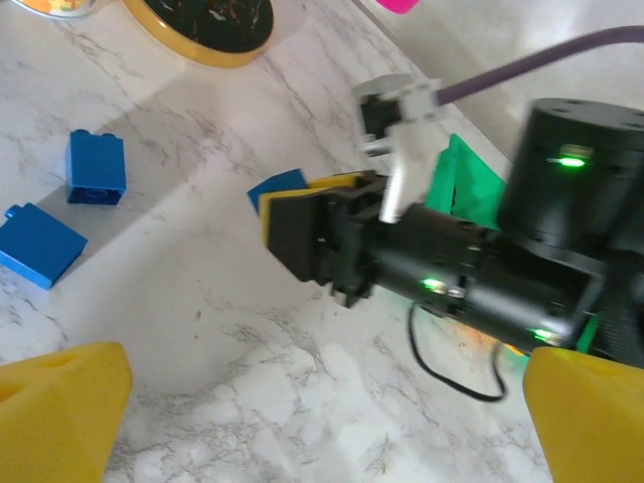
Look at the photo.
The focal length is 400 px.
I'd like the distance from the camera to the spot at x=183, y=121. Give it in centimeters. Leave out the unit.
34.0
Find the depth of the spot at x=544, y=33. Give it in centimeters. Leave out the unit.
54.5
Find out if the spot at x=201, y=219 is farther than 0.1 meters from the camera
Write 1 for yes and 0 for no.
1
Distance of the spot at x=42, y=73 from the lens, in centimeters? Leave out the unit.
28.1
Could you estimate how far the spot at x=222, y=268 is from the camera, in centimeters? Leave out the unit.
32.4
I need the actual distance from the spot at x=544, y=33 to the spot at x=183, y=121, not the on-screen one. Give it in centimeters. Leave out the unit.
51.3
